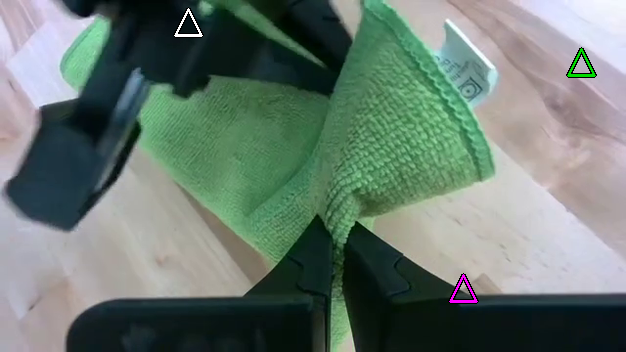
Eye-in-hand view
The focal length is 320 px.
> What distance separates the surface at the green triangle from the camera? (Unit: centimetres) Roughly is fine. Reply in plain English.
That's 14 centimetres.
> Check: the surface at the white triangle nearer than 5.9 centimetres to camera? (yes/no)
No.
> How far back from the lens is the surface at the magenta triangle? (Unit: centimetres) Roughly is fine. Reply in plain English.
Its depth is about 14 centimetres.
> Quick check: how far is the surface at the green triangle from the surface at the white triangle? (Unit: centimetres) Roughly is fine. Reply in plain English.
Around 16 centimetres.
